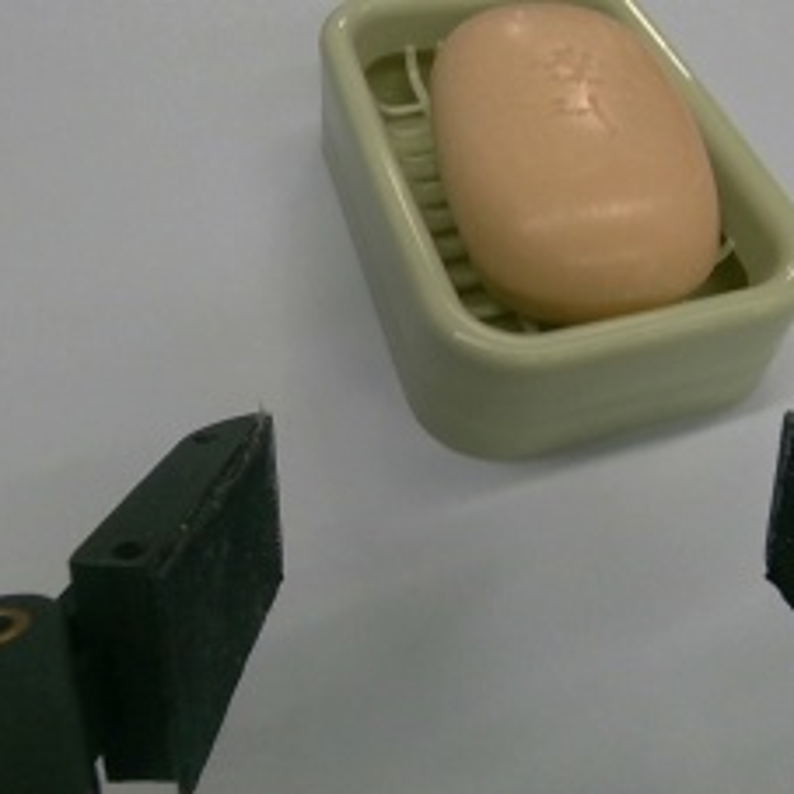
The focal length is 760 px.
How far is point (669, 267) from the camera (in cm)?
14.6
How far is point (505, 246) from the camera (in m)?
0.15
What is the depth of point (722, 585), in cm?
14.8
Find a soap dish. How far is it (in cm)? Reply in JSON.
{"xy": [522, 390], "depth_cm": 14.1}
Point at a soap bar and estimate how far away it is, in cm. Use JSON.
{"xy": [575, 166], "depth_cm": 14.8}
